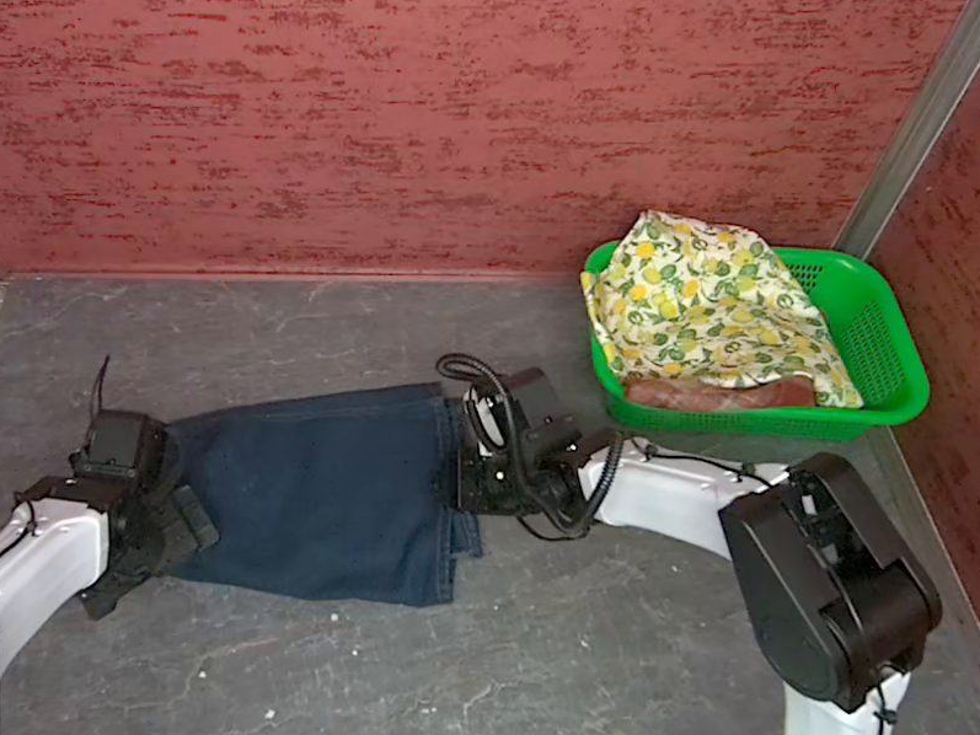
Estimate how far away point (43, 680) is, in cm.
88.3
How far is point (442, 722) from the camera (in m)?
0.861
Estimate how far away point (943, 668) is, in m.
0.906
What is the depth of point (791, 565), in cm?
52.8
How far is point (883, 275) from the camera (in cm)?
113.7
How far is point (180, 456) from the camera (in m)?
0.794
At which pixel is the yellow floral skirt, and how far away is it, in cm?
(686, 302), 114.8 cm
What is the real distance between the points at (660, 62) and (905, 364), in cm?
45.8
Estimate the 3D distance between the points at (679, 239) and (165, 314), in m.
0.681
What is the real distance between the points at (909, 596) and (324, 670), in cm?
53.9
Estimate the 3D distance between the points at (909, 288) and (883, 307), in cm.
4.3
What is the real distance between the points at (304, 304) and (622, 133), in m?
0.464
